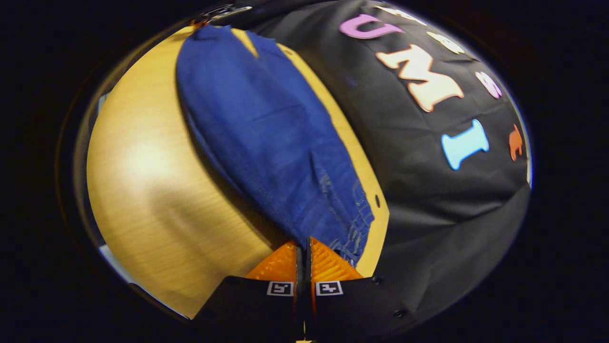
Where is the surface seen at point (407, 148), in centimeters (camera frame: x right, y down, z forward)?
(42.2, -12.6, 51.8)

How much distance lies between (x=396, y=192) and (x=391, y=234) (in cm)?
30.6

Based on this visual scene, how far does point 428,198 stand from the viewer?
559 mm

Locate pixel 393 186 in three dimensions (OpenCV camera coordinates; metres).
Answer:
(0.420, 0.061, 0.636)

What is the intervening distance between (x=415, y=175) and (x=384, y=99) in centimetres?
39.2

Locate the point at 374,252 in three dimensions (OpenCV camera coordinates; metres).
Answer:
(0.207, 0.265, 0.370)

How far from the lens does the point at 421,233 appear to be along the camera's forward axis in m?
0.615

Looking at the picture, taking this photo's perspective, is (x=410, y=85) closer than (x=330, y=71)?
Yes

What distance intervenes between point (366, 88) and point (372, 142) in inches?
10.64

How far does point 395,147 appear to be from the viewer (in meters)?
0.552

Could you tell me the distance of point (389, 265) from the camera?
1.936ft

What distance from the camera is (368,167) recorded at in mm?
604

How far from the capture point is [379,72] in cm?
43.2

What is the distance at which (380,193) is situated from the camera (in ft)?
2.087

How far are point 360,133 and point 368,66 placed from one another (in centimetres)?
35.8

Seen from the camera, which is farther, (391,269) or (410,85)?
(391,269)

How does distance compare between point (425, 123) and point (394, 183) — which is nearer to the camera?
point (425, 123)

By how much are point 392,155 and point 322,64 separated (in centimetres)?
59.2

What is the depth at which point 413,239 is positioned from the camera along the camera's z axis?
2.084ft

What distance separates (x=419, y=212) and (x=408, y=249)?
0.825ft

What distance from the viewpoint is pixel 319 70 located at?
0.574 meters
